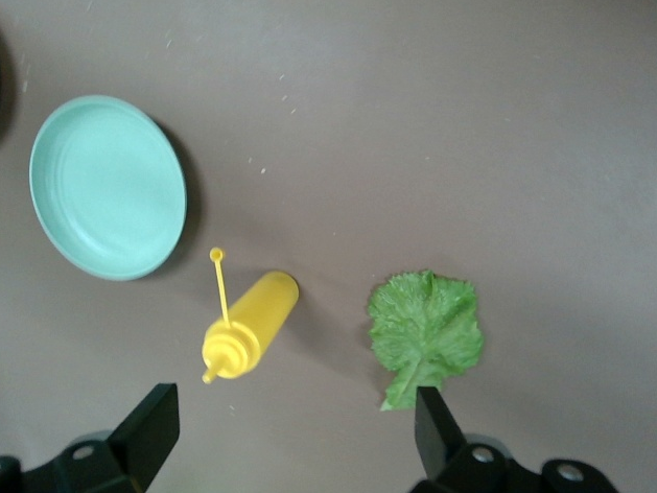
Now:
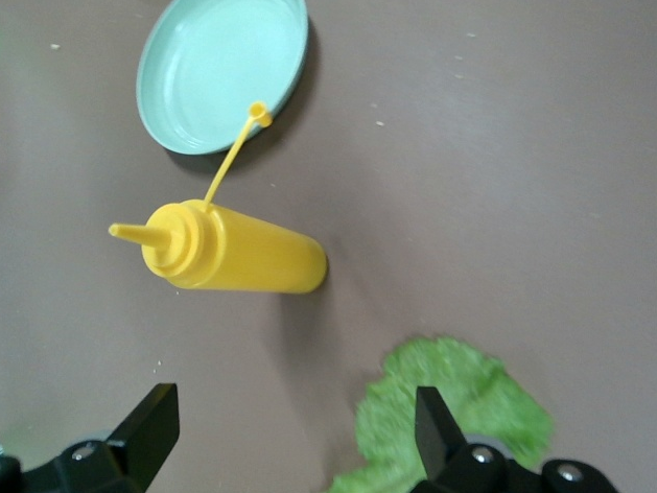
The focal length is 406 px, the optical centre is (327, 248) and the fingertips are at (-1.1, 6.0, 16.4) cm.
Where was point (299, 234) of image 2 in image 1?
[268, 278]
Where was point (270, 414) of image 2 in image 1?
[324, 384]
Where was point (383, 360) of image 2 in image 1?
[367, 312]
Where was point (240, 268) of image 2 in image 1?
[266, 335]
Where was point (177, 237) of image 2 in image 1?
[231, 354]
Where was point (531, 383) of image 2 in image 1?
[450, 271]
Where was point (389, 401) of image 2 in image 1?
[385, 332]
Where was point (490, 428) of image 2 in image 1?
[445, 311]
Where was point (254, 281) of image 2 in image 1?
[274, 334]
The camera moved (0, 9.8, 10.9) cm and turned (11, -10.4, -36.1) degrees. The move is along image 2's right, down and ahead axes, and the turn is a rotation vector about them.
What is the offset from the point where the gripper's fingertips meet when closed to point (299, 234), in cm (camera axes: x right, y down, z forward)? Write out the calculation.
Same point in image 1: (268, 278)
Lens distortion: small
With the camera's turn undone = (268, 278) rotated by (-11, 10.4, 36.1) degrees = (307, 334)
Shift in y = 334 - 234 = 100 px
Pixels from centre = 334 - 248 = 86 px
Depth = (focal length × move down - pixels from centre × move ahead) / shift = (406 × 9.8 - 86 × 10.9) / 100 = (3978.8 - 937.4) / 100 = 3041.4 / 100 = 30.4 cm
Right of the camera = (x - centre x) × depth / focal length = (299 - 327) × 30.4 / 406 = -2.1 cm
Down from the camera = (y - centre y) × depth / focal length = (234 - 248) × 30.4 / 406 = -1.0 cm
From the fingertips = (right, down, depth) - fingertips = (-2.1, -1.0, 30.4) - (-1.1, 6.0, 16.4) = (-1.0, -7.0, 14.0) cm
Between the fingers? no
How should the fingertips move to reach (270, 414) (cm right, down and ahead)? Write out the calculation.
Same point in image 1: (324, 384)
Lens distortion: small
With the camera's turn undone = (324, 384) rotated by (-11, 10.4, 36.1) degrees = (285, 464)
Shift in y = 464 - 414 = 50 px
Pixels from centre = 464 - 248 = 216 px
Depth = (focal length × move down - pixels from centre × move ahead) / shift = (406 × 9.8 - 216 × 10.9) / 50 = (3978.8 - 2354.4) / 50 = 1624.4 / 50 = 32.5 cm
Right of the camera = (x - centre x) × depth / focal length = (270 - 327) × 32.5 / 406 = -4.6 cm
Down from the camera = (y - centre y) × depth / focal length = (414 - 248) × 32.5 / 406 = 13.3 cm
From the fingertips = (right, down, depth) - fingertips = (-4.6, 13.3, 32.5) - (-1.1, 6.0, 16.4) = (-3.5, 7.3, 16.1) cm
Between the fingers? no
